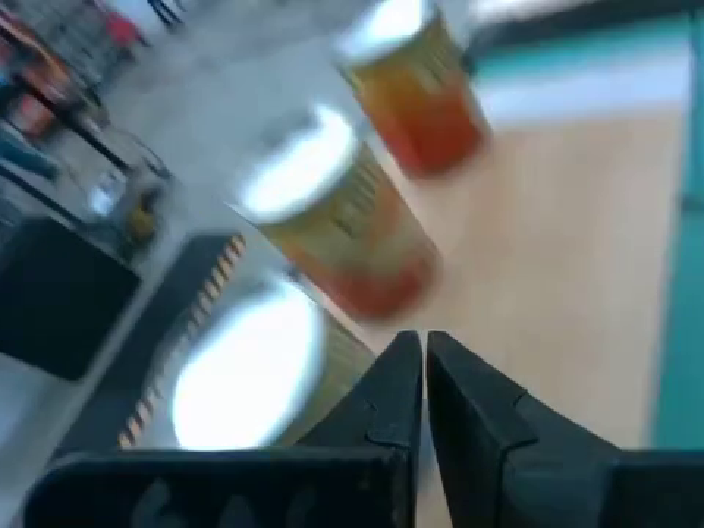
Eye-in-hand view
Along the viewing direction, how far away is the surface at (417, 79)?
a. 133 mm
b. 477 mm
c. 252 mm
c
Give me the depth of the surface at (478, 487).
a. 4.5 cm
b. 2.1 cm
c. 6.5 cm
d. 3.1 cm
c
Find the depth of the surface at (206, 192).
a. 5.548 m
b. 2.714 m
b
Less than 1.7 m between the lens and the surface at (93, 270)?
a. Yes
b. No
b
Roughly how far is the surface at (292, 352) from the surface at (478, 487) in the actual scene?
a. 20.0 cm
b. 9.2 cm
b
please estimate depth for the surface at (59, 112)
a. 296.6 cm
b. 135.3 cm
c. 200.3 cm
a
